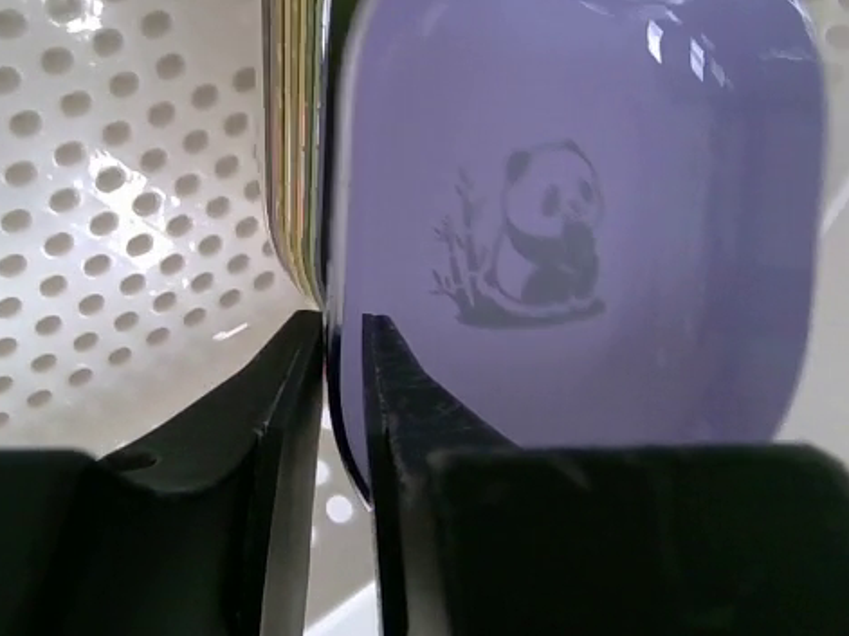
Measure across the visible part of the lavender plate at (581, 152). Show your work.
Real size ≈ 12.2 cm
Edges: (334, 178), (818, 201)
Size in pixels = sqrt((818 - 334)^2 + (201 - 178)^2) = 485 px
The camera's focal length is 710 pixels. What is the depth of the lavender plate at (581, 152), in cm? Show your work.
Depth = focal length * real size / size in pixels = 710 * 12.2 / 485 = 17.9 cm
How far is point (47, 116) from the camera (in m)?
0.160
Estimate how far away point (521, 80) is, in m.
0.170
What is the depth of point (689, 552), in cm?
3.0
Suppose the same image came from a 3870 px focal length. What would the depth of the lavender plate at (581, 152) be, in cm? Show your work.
Depth = focal length * real size / size in pixels = 3870 * 12.2 / 485 = 97.3 cm
